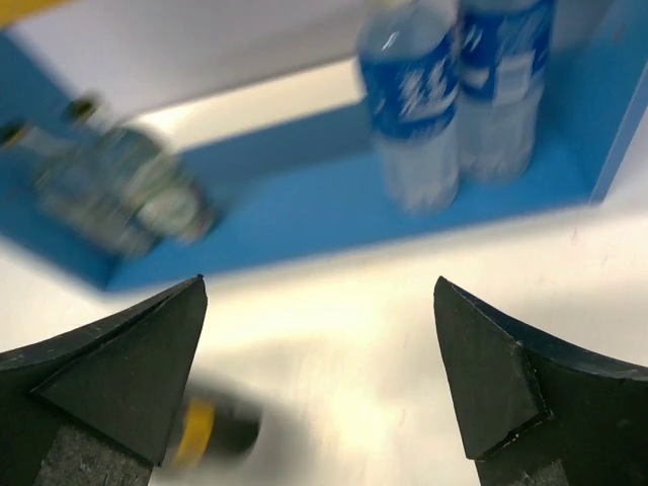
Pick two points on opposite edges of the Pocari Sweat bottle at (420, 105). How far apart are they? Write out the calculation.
Actual span ≈ 6.0 cm
Edge pixels: (369, 105), (455, 105)
Apparent span = 455 − 369 = 86 px
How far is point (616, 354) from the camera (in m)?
0.277
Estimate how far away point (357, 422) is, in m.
0.301
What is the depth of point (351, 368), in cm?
32.4
